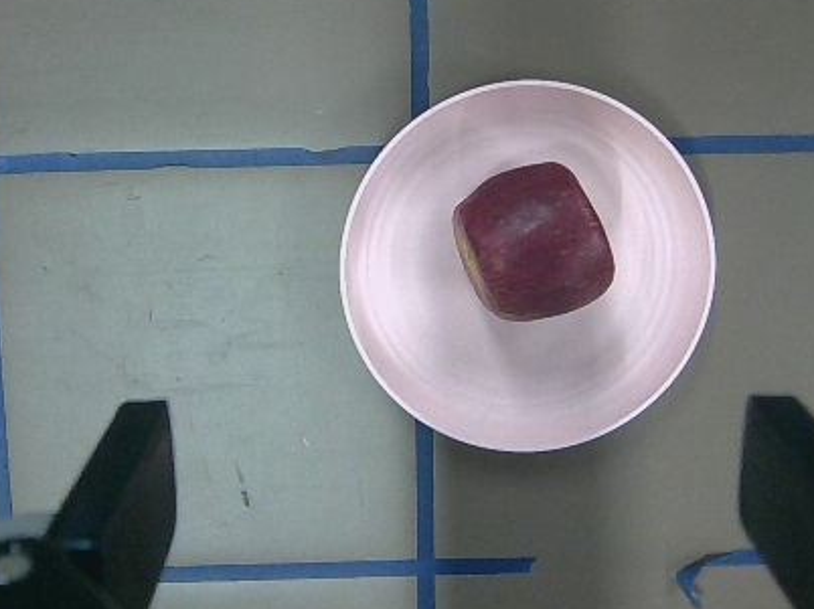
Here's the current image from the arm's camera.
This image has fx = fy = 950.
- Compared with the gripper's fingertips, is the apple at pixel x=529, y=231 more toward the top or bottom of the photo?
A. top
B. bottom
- A
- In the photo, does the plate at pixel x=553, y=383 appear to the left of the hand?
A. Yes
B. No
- B
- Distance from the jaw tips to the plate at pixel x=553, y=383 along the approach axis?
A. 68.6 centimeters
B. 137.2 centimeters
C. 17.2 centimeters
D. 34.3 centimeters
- D
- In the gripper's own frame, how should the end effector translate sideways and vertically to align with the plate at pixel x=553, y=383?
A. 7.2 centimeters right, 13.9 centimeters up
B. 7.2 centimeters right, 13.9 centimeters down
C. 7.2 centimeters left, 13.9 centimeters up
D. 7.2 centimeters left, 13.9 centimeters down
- B
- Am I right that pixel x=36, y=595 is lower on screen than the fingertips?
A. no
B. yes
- B
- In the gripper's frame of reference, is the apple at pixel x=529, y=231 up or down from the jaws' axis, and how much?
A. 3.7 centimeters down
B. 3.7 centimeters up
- A
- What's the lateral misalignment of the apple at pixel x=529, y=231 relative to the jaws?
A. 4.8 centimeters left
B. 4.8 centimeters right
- B
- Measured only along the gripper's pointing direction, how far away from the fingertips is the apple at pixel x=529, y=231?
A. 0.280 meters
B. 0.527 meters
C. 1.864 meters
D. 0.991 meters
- A
